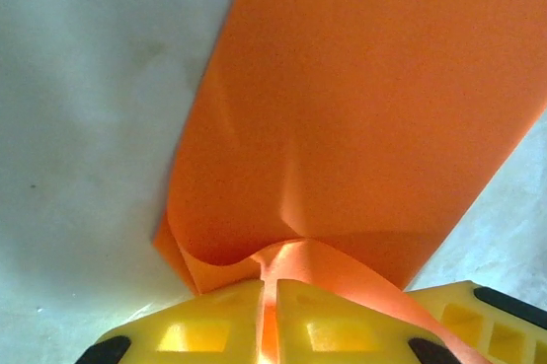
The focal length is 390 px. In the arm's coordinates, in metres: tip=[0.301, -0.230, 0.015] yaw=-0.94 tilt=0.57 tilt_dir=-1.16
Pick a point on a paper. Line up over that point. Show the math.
Paper: at (370, 93)
Spot straight below the gripper: (265, 292)
Gap right in the image ≈ 0.024 m
Gap up in the image ≈ 0.048 m
Image right, in the arm's axes = (cos(yaw), sin(yaw)) = (cos(-0.94), sin(-0.94)) = (0.590, -0.808)
Image up, in the arm's axes = (-sin(yaw), cos(yaw)) = (0.808, 0.590)
Move = gap right · image right + gap up · image up = 0.024 · (0.590, -0.808) + 0.048 · (0.808, 0.590) = (0.053, 0.009) m
New position = tip + move = (0.301, -0.230) + (0.053, 0.009) = (0.354, -0.221) m
Length of the move = √(0.053² + 0.009²) = 0.054 m
Lined up already (within 0.02 m)? 0.054 ≥ 0.02, so no
